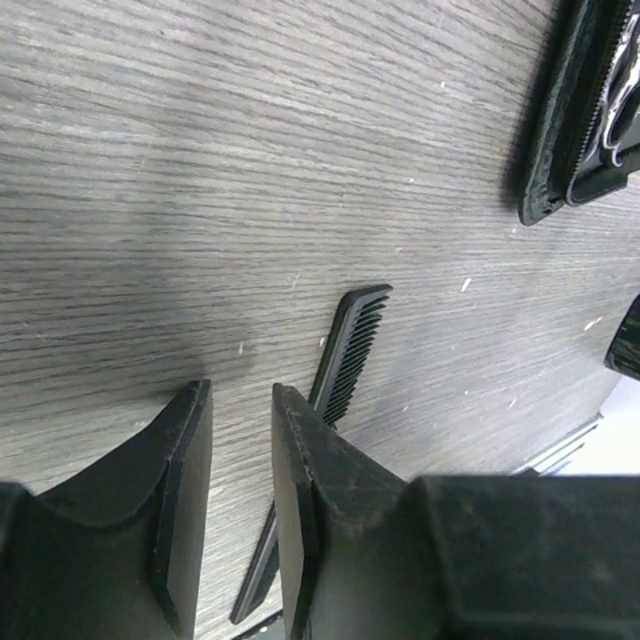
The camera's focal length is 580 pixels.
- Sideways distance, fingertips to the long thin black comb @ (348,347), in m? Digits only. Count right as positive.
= 0.036
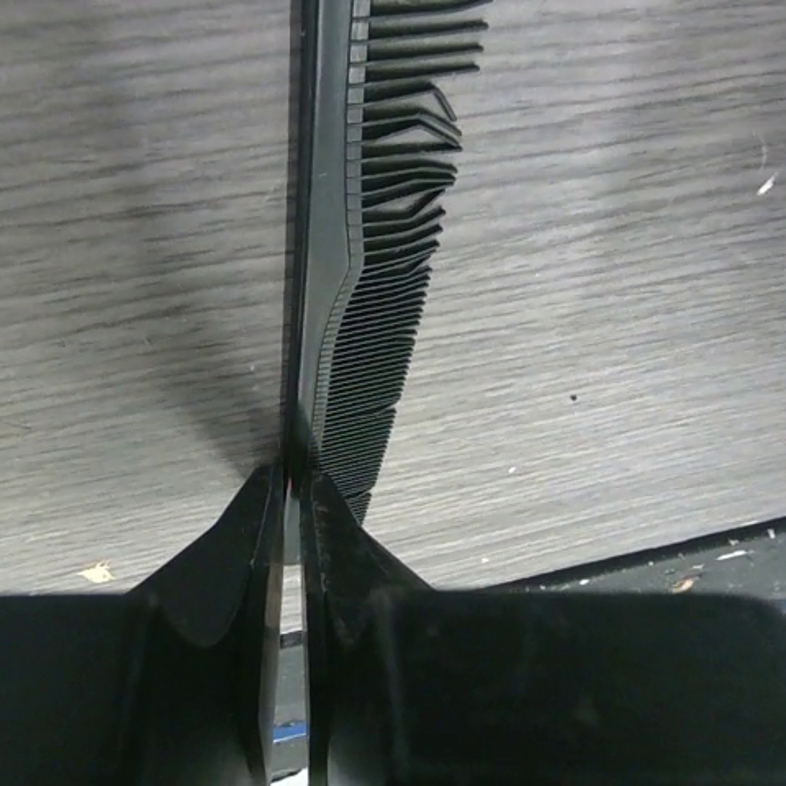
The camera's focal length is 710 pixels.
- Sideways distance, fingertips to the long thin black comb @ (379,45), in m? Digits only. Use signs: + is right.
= 0.014
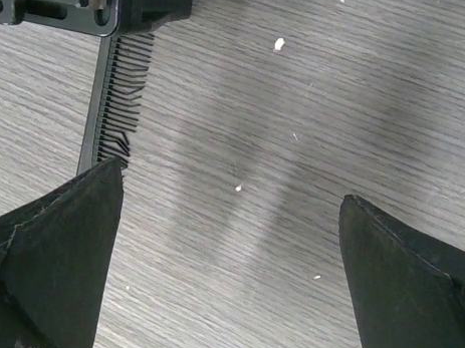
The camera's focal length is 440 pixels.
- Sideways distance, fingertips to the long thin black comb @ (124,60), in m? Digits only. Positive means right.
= -0.047
